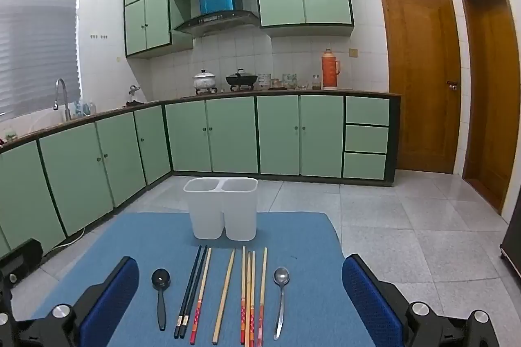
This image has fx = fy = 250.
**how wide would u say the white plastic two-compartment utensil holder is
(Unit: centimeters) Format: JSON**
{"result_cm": 13.9}

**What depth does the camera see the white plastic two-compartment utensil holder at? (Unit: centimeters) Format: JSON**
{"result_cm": 50.4}

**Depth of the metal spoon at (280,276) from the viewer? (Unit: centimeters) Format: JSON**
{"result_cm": 41.4}

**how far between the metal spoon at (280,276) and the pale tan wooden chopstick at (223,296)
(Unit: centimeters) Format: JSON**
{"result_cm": 10.6}

